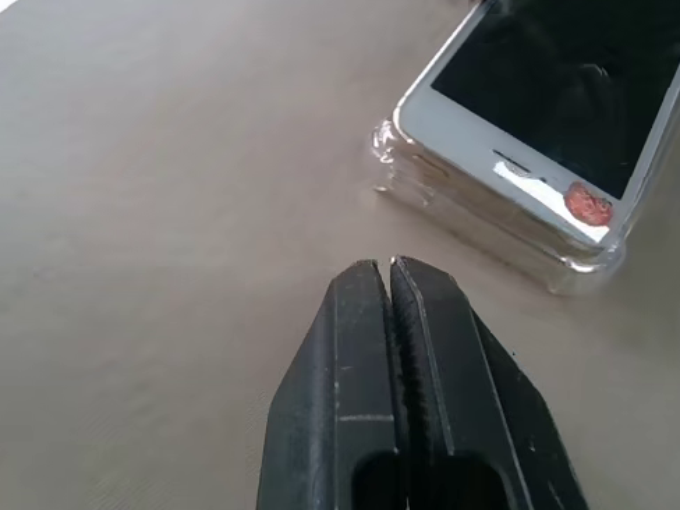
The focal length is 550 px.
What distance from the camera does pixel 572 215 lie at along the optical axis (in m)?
0.113

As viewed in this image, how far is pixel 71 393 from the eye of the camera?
9.5 centimetres

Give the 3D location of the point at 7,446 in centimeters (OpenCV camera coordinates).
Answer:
(-5.5, 3.2, 8.9)

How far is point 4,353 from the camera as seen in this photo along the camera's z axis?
0.322 ft

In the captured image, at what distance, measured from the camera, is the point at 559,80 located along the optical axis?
13.2 cm

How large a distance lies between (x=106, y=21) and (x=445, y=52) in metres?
0.095

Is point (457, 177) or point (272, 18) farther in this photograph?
point (272, 18)

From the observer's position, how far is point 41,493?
86 mm

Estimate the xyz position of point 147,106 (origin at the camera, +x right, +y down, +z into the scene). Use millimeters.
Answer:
(-48, -37, 134)

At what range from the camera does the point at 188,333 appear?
0.337 ft

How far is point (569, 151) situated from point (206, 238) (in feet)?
0.266

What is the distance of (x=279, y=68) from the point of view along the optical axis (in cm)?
14.6

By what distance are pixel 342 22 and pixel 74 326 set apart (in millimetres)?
111

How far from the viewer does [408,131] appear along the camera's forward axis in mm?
117

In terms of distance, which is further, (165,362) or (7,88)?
(7,88)

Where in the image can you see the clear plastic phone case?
(496, 220)

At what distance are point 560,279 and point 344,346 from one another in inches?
2.65

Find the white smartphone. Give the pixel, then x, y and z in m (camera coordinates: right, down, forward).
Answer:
[570,77], at (0.056, -0.043, 0.133)
